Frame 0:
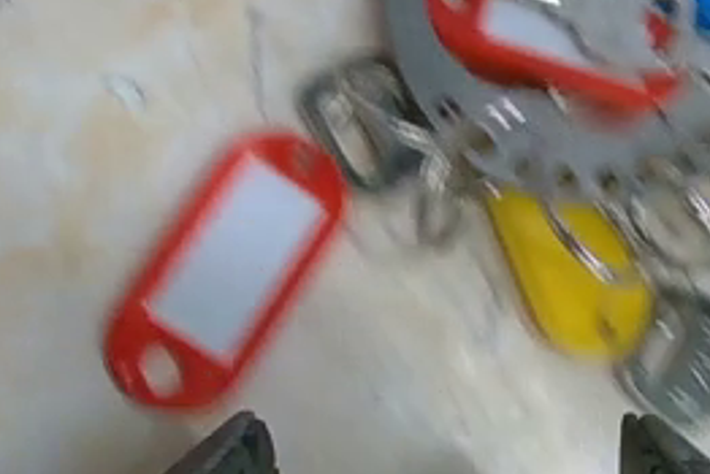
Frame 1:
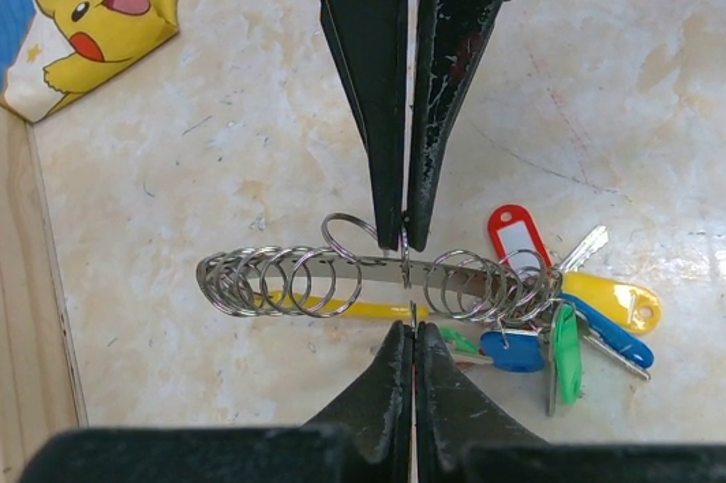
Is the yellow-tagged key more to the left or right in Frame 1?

Right

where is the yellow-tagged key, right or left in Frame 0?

Right

